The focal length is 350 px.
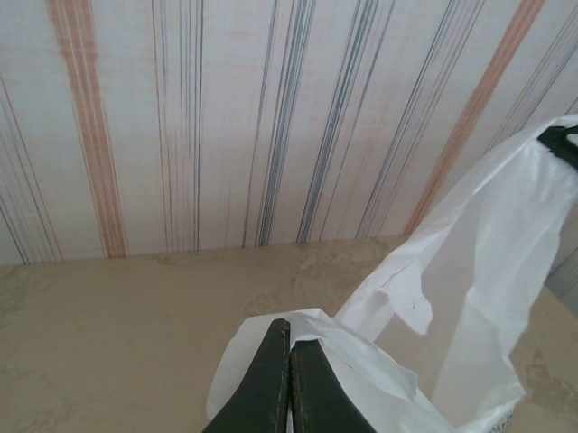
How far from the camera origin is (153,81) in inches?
17.81

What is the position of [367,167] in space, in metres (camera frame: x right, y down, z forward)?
(0.150, -0.086, 0.647)

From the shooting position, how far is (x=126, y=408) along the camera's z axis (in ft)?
1.463

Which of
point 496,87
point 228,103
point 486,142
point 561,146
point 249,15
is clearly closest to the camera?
point 561,146

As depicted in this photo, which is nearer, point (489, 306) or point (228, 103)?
point (489, 306)

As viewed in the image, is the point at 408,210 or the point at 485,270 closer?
the point at 485,270

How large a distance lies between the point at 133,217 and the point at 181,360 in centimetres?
24.1

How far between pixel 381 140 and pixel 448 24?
0.194 meters

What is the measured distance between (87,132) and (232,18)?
24.4cm

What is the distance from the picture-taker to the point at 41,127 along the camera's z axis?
1.481 feet

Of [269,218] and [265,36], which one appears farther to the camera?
[269,218]

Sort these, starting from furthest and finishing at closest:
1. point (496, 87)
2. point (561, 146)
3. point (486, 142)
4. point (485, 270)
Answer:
point (486, 142), point (496, 87), point (485, 270), point (561, 146)

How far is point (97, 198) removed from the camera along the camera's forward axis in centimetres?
54.0

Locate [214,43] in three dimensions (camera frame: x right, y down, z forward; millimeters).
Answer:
(-90, -216, 443)

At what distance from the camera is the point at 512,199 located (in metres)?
0.249

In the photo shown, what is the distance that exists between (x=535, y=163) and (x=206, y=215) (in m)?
0.491

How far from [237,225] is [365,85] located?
32.7 centimetres

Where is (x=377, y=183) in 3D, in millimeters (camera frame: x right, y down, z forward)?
(177, -59, 680)

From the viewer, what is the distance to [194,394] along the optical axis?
0.472 metres

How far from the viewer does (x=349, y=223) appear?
0.735m

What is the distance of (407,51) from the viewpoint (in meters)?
0.517

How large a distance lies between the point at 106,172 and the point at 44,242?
17.1 cm

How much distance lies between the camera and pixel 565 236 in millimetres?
767
